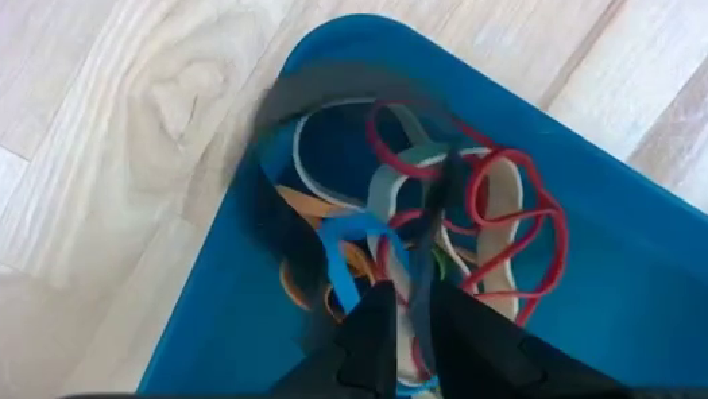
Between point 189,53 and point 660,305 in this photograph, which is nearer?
point 189,53

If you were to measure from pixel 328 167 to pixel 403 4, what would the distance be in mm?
63

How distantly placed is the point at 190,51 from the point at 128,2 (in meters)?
0.02

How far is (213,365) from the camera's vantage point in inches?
6.99

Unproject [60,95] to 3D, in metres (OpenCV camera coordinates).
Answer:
(-0.097, -0.035, 0.149)

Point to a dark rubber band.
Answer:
(422,281)

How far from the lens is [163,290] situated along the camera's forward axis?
0.552 feet

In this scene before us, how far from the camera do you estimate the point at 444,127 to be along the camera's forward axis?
6.12 inches

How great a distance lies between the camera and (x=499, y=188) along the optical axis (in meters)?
0.15

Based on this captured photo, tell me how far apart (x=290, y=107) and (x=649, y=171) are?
5.89 inches

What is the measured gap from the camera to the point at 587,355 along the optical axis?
0.646 ft

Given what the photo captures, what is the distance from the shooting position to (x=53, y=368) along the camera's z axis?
171mm

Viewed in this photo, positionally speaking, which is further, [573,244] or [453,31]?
[573,244]

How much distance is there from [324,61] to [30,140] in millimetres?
103

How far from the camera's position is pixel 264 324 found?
17.6cm

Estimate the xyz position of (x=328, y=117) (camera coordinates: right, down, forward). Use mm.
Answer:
(-9, -29, 158)

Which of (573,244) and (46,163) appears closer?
(46,163)

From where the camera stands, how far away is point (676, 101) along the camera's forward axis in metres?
0.17
